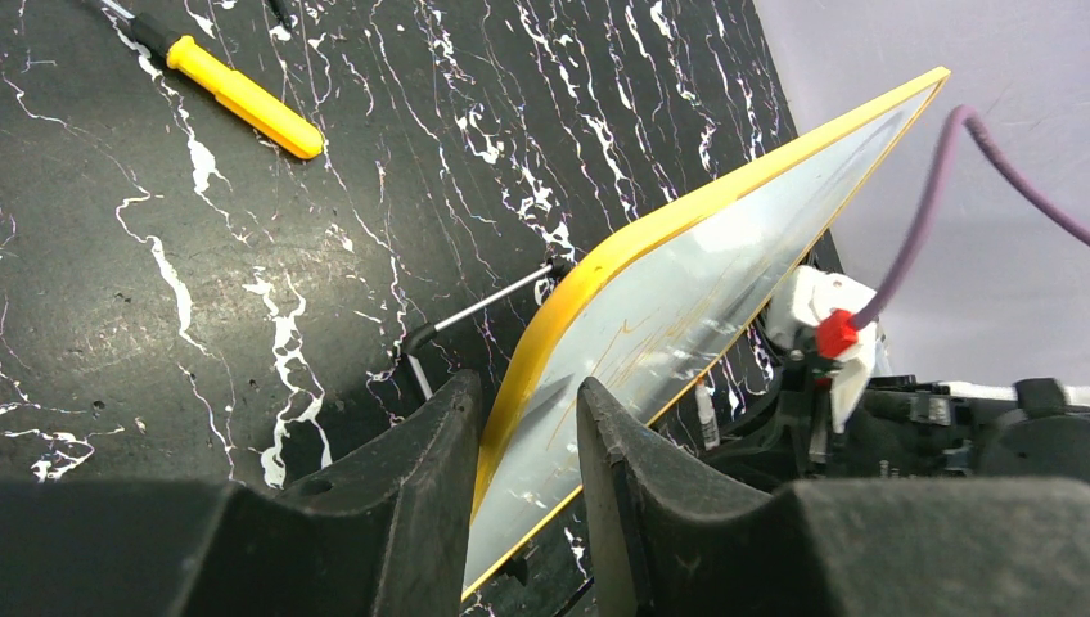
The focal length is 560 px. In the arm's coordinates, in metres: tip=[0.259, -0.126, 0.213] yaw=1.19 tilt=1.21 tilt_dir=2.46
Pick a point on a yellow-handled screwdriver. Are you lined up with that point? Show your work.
Yellow-handled screwdriver: at (255, 106)
Where the gripper would land if it went straight down: (526, 380)
Error right in the image: about -0.043 m
Error up in the image: about 0.158 m
Image right, in the arm's axes = (cos(yaw), sin(yaw)) = (cos(1.19), sin(1.19)) = (0.372, 0.928)
Image up, in the arm's axes = (-sin(yaw), cos(yaw)) = (-0.928, 0.372)
Move = error right * image right + error up * image up = -0.043 * (0.372, 0.928) + 0.158 * (-0.928, 0.372) = (-0.163, 0.019) m
Goal = tip + move = (0.259, -0.126) + (-0.163, 0.019) = (0.096, -0.107) m
Distance to move = sqrt((-0.163)^2 + 0.019^2) = 0.164 m
Lined up (within 0.02 m)? 0.164 >= 0.02, so no
